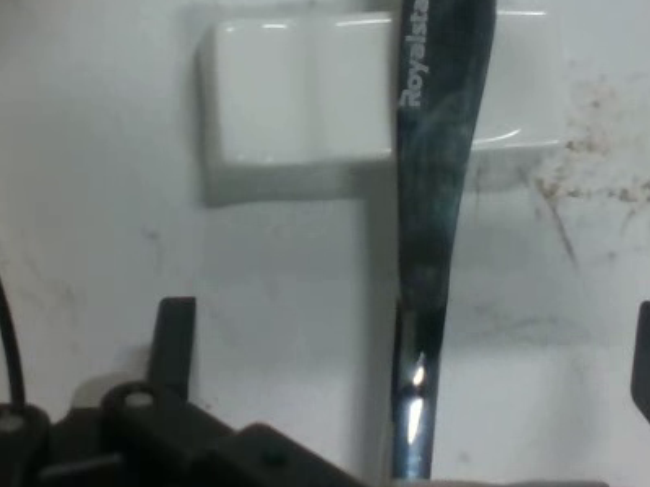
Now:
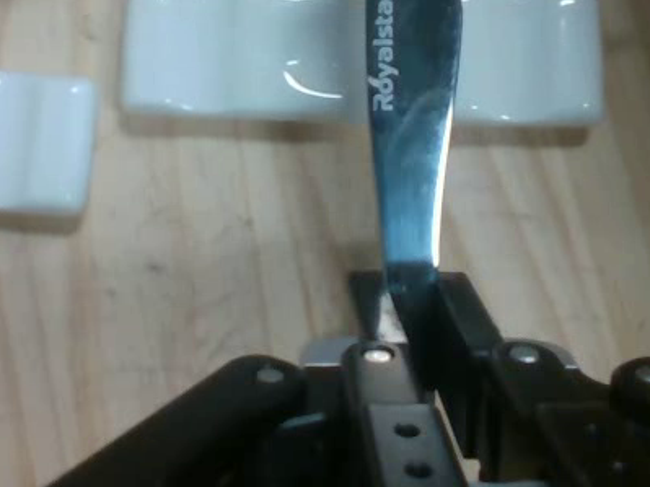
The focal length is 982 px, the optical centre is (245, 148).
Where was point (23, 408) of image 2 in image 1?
out of view
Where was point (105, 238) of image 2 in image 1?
out of view
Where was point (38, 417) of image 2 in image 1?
out of view
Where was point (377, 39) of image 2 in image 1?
moved
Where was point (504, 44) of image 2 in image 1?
out of view
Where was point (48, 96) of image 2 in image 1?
out of view
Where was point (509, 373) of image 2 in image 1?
on the gripper
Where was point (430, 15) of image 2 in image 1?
moved
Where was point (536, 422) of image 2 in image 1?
on the gripper
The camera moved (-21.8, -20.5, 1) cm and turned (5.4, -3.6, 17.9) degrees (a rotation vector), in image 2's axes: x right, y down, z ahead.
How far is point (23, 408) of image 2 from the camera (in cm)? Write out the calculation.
Same point in image 1: out of view, so can't triangulate
Depth by eye ≈ 24.1 cm
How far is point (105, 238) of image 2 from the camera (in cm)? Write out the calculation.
Same point in image 1: out of view, so can't triangulate
Depth by eye ≈ 24.8 cm
